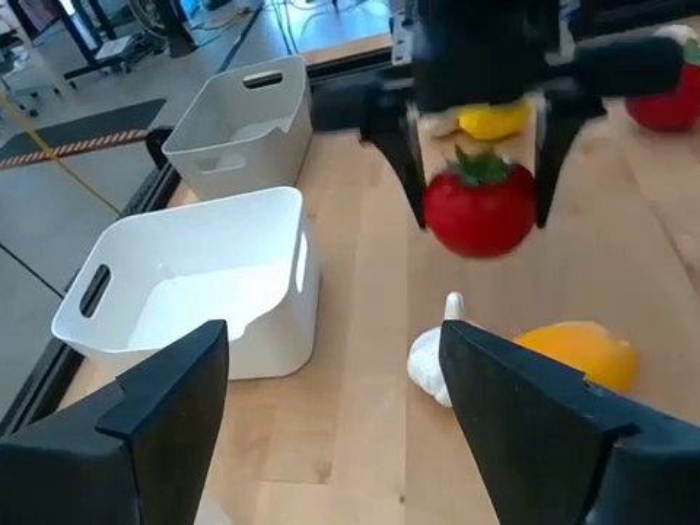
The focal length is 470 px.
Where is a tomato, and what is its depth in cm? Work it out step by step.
Pixel: (480, 197)
Edges: (423, 203), (534, 203)
Apparent size = 534 − 423 = 111 px
Actual size ≈ 6.4 cm
Distance = focal length × actual size ÷ apparent size = 470 × 6.4 ÷ 111 = 27.1 cm
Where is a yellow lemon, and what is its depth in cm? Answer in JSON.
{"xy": [576, 343], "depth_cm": 25.9}
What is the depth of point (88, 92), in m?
3.865
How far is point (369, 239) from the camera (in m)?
0.438
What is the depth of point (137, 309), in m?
0.454
